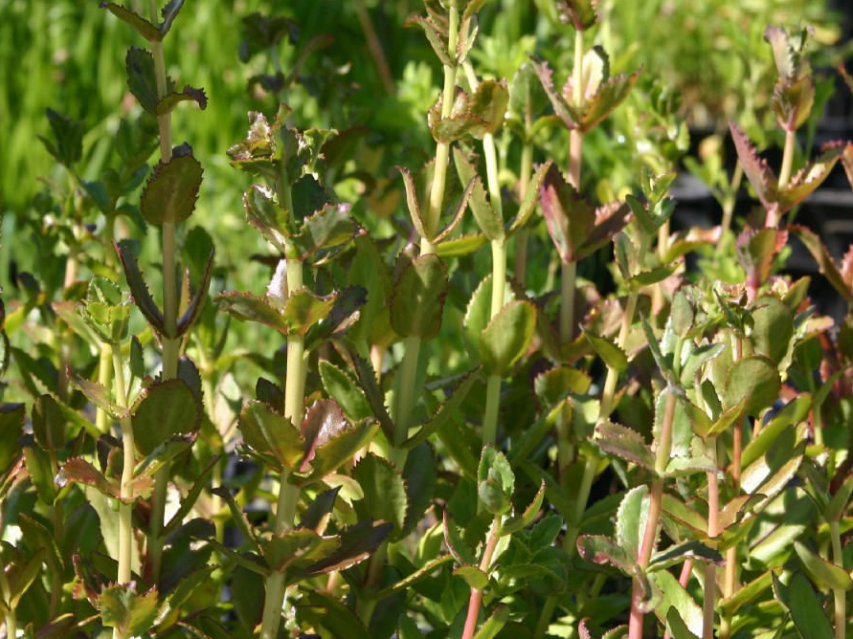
the bronze-tinged leaf at pixel x=566, y=215 physical width: 2 centimeters
the leaf rosette at stem tip at pixel x=792, y=77 longest visible dimension: 5 centimeters
closer to viewer the thick fleshy stem at pixel x=168, y=302 vs the leaf rosette at stem tip at pixel x=792, y=77: the thick fleshy stem
